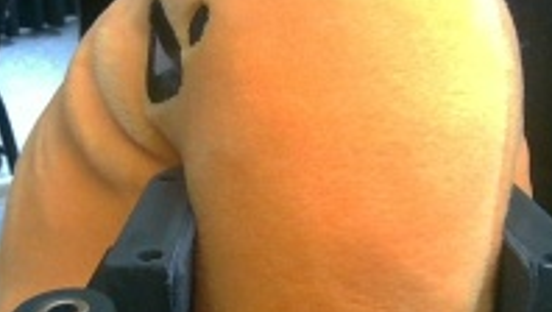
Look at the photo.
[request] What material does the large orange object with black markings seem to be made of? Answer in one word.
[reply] Fabric
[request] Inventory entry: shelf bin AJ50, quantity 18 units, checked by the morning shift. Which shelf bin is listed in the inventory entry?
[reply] The shelf bin listed is AJ50.
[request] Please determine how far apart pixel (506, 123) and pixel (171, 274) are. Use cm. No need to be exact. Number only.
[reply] 5
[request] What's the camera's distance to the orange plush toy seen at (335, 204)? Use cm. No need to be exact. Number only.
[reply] 8
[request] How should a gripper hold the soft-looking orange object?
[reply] Close the jaws gently and evenly so that it is held securely without being squashed too hard.
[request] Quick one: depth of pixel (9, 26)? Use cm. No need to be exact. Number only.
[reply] 229
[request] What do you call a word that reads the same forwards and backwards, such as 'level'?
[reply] A word that reads the same in both directions is called a palindrome.
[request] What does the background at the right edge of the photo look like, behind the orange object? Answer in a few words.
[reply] Dark, almost black
